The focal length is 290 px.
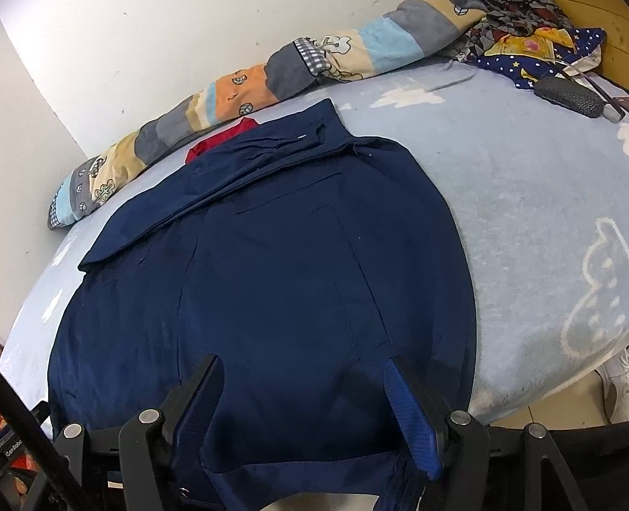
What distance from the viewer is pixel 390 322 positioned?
0.572 ft

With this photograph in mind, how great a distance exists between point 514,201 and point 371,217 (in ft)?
0.427

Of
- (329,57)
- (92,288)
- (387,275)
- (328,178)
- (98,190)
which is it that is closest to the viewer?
(387,275)

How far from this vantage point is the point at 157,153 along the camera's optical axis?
2.521ft

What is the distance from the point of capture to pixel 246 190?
1.112 feet

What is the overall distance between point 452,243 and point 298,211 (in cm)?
14.1

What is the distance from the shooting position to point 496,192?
0.211m

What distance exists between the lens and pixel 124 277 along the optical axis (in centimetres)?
32.6

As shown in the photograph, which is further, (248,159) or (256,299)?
(248,159)

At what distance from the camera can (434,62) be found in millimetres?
572

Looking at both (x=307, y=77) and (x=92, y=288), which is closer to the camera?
(x=92, y=288)

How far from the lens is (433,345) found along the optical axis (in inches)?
5.87

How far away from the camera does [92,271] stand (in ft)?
1.290

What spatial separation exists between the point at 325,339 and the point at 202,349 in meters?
0.100

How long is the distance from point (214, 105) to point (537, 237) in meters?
0.808

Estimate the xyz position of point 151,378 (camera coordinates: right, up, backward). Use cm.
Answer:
(-14.4, -10.5, -20.5)

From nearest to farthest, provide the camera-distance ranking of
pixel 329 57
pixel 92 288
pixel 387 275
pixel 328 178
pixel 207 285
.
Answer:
pixel 387 275 < pixel 207 285 < pixel 328 178 < pixel 92 288 < pixel 329 57

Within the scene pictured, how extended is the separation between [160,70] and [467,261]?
1.426m

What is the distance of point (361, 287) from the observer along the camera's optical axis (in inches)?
7.60

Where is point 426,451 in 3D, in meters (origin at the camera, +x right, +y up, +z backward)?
(0.034, -0.056, -0.064)

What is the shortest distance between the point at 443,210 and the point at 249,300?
6.55 inches

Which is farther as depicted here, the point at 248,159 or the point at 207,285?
the point at 248,159

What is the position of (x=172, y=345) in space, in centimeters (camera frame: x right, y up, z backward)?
(-12.3, -7.6, -21.6)
